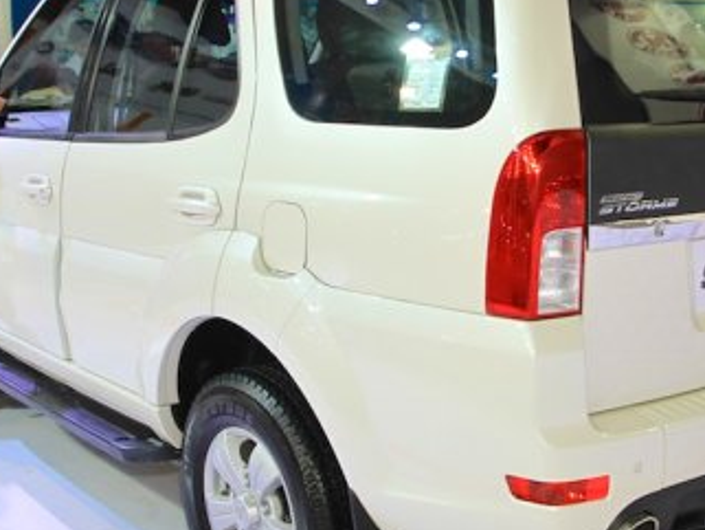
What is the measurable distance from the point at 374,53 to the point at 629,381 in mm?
865

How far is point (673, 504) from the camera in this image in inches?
81.2

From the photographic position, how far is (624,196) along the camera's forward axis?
1.97 m

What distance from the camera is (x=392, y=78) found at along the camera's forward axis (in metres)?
2.19

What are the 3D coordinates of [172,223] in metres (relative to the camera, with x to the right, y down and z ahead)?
(-0.45, -0.10, 2.69)

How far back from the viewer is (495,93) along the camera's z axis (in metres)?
1.96

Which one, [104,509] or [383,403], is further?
[104,509]

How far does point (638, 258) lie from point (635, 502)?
1.54ft

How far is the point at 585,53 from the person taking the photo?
201 cm

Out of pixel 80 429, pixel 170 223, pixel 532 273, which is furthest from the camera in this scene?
pixel 80 429

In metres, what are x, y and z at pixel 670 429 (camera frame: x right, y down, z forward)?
(0.62, 0.32, 2.02)

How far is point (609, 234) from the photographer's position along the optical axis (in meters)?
1.97

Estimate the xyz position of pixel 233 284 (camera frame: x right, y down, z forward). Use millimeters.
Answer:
(-267, 45, 2453)

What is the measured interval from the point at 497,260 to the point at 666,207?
0.38m

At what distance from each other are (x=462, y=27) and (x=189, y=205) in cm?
88

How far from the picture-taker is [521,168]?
6.22 ft

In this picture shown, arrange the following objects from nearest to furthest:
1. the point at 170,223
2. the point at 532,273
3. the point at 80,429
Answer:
the point at 532,273
the point at 170,223
the point at 80,429

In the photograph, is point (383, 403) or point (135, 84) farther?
point (135, 84)

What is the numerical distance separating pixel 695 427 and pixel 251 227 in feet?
3.47

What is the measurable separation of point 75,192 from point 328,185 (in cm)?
114

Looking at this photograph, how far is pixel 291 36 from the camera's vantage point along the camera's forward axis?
8.02 ft

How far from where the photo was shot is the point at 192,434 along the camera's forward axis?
2.76 metres

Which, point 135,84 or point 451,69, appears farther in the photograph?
point 135,84
